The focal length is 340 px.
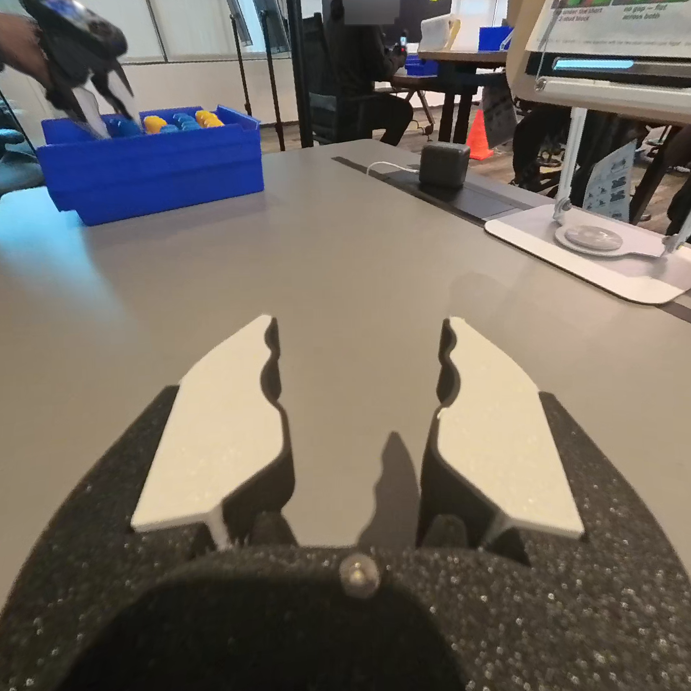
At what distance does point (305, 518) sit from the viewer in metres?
0.187

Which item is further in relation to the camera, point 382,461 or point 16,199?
point 16,199

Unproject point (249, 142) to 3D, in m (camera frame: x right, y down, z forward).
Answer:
(-0.144, -0.312, 0.525)

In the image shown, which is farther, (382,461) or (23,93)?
(23,93)

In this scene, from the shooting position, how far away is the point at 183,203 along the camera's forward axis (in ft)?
1.756

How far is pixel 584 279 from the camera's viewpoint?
346mm

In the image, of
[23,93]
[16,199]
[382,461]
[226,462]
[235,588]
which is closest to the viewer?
[235,588]

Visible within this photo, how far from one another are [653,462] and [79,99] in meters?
0.769

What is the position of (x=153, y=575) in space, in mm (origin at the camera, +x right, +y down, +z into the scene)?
(-29, 36, 54)

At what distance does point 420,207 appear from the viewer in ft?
1.691

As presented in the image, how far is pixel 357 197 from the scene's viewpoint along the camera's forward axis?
0.556m

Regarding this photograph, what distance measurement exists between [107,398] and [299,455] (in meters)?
0.154

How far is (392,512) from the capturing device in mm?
187

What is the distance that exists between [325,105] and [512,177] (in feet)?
5.955

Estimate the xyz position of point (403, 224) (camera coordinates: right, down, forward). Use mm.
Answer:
(85, -171, 470)

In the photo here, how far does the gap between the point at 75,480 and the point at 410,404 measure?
21.3 cm

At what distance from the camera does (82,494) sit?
0.066 metres

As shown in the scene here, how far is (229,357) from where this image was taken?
0.103 meters

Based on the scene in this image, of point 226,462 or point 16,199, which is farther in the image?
point 16,199

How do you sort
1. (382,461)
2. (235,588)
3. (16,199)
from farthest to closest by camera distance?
(16,199)
(382,461)
(235,588)

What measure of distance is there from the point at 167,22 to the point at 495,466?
551.4 centimetres

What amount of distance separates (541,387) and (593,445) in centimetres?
19.7

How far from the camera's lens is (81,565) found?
5.6 centimetres
